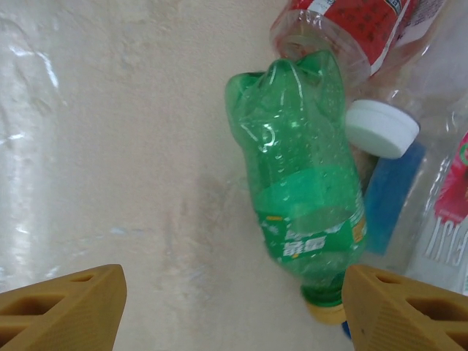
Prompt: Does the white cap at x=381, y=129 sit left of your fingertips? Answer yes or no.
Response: No

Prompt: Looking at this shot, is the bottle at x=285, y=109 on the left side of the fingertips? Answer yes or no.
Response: No

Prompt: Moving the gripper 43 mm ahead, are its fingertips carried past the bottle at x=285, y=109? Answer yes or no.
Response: No

